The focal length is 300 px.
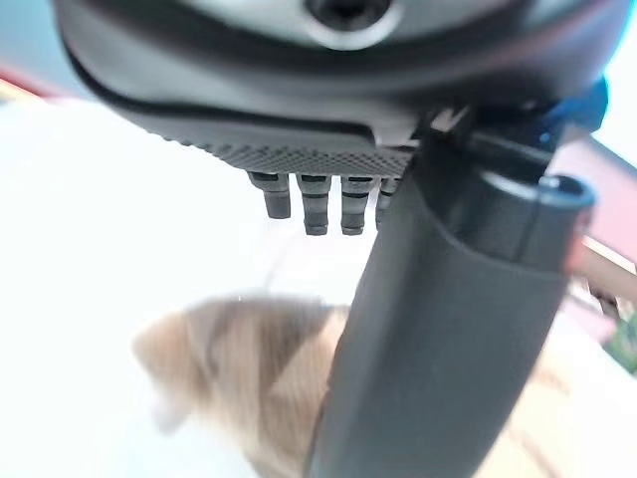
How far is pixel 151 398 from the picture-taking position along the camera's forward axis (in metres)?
0.145

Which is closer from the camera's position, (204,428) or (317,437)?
(317,437)

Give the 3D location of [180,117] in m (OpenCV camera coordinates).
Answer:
(-0.031, -0.027, 0.061)

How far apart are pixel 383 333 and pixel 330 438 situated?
0.043m

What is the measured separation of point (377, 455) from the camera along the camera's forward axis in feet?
0.252

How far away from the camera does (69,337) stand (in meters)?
0.151

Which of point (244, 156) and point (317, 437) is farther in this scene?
point (317, 437)

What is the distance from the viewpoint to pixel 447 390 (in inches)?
2.48

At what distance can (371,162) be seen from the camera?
2.90 inches

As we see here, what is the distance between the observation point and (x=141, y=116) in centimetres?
6.2

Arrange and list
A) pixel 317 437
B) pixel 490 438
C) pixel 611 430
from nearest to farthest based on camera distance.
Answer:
1. pixel 490 438
2. pixel 317 437
3. pixel 611 430

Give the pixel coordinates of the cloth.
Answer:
[250,369]

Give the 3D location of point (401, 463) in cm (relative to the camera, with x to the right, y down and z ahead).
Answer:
(1.7, 5.4, 7.6)

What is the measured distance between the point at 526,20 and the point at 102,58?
6.8cm

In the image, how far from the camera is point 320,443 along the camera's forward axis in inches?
3.65

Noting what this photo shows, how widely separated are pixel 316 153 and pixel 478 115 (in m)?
0.035

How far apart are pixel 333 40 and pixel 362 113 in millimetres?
13

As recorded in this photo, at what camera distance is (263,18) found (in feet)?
0.145
